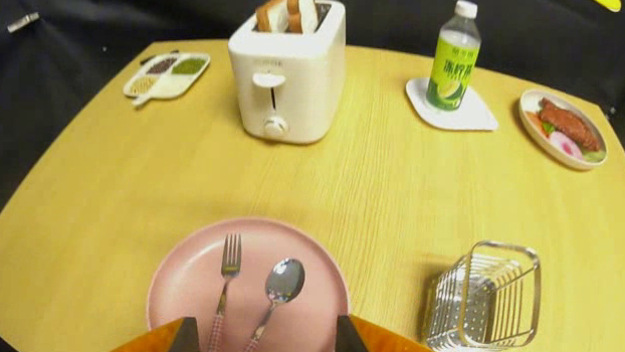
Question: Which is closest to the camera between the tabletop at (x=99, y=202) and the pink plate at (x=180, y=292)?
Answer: The pink plate

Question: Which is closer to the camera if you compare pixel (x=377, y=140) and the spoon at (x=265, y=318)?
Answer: The spoon at (x=265, y=318)

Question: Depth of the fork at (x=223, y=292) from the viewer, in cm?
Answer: Approximately 30.7 cm

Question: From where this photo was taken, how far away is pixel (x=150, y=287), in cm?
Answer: Approximately 28.8 cm

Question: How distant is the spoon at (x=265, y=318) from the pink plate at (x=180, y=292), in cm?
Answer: Approximately 9.7 cm

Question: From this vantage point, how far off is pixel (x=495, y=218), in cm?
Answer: Approximately 37.1 cm

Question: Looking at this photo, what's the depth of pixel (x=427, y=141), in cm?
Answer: Approximately 46.7 cm

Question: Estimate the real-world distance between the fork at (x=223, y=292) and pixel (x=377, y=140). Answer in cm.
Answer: Approximately 31.3 cm

